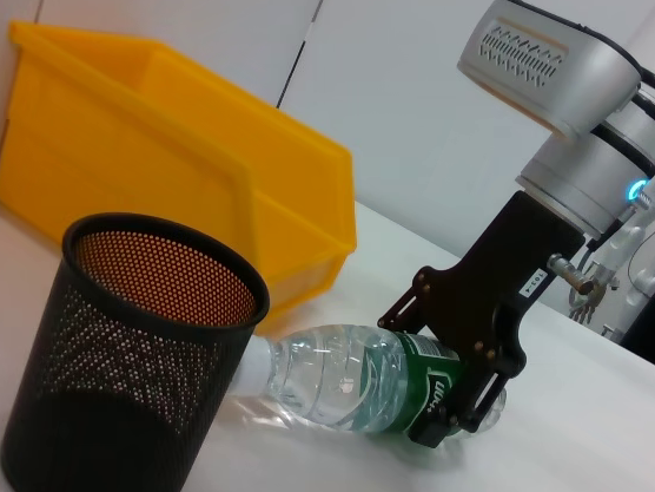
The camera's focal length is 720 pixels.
> does the bottle at (332, 381) exceed 900mm in distance from the camera
1: Yes 2: No
2: No
> Is point (448, 476) less than 1000mm away from where the picture was taken?
1: No 2: Yes
2: Yes
> Is the pen holder at (132, 371) less than 110mm out from the lens?
1: No 2: Yes
1: No
